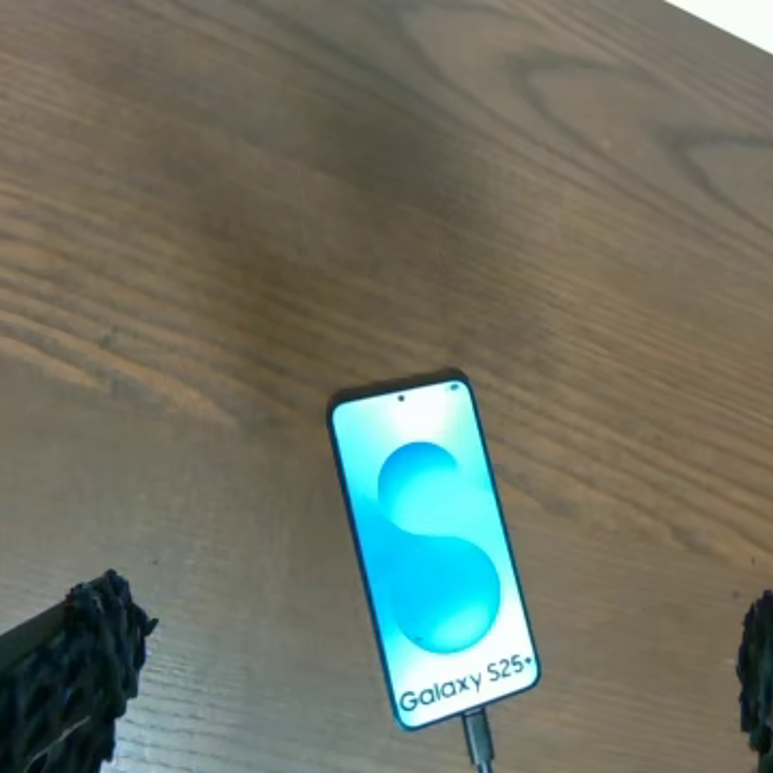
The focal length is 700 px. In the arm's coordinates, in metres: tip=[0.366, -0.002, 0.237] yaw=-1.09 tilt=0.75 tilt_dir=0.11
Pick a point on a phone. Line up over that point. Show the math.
Phone: at (432, 546)
Going straight down, the gripper lands at: (270, 575)
Error right in the image ≈ 0.074 m
Error up in the image ≈ 0.013 m
Image right, in the arm's axes = (cos(yaw), sin(yaw)) = (cos(-1.09), sin(-1.09)) = (0.462, -0.887)
Image up, in the arm's axes = (-sin(yaw), cos(yaw)) = (0.887, 0.462)
Move = error right · image right + error up · image up = 0.074 · (0.462, -0.887) + 0.013 · (0.887, 0.462) = (0.046, -0.060) m
Goal = tip + move = (0.366, -0.002) + (0.046, -0.060) = (0.412, -0.062) m
Distance to move = √(0.046² + (-0.060)²) = 0.076 m
Lined up already (within 0.02 m)? 0.076 ≥ 0.02, so no
